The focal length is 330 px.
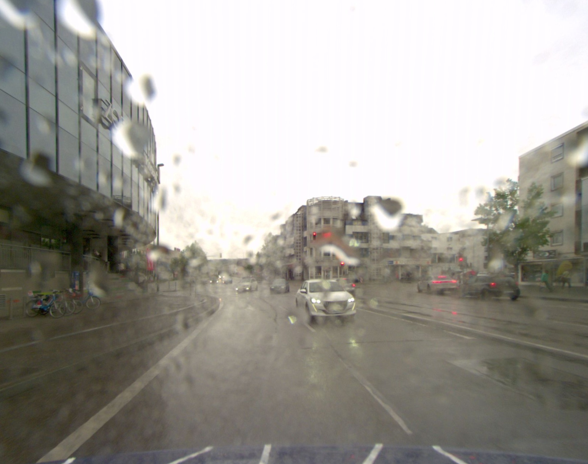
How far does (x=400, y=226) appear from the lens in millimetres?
75391

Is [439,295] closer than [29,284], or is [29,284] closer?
[29,284]

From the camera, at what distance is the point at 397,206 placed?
7588 centimetres

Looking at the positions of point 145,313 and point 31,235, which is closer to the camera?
point 145,313

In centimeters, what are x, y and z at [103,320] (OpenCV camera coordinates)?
(-762, 351, 1215)

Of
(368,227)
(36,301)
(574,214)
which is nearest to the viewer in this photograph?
(36,301)

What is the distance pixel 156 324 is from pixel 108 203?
6.31 meters

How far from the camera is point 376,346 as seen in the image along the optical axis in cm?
761

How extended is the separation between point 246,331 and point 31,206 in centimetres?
1239

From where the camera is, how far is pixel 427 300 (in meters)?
22.1

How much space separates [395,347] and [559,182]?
121 ft

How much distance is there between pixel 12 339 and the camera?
827cm

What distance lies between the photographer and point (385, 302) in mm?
21508

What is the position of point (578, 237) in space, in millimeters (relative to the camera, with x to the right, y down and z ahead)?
(25639, 784, 32295)

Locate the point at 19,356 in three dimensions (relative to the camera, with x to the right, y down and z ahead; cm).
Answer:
(-614, 275, 653)

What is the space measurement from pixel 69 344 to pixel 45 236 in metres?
14.2

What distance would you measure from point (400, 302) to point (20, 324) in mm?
19455

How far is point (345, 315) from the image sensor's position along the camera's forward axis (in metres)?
12.4

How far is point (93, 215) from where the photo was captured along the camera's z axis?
16.5m

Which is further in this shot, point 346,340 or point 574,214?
point 574,214

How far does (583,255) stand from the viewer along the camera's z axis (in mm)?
29256

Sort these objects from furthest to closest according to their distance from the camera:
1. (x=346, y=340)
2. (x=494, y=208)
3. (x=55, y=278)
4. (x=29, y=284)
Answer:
1. (x=494, y=208)
2. (x=55, y=278)
3. (x=29, y=284)
4. (x=346, y=340)

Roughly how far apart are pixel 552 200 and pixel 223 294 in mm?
34311
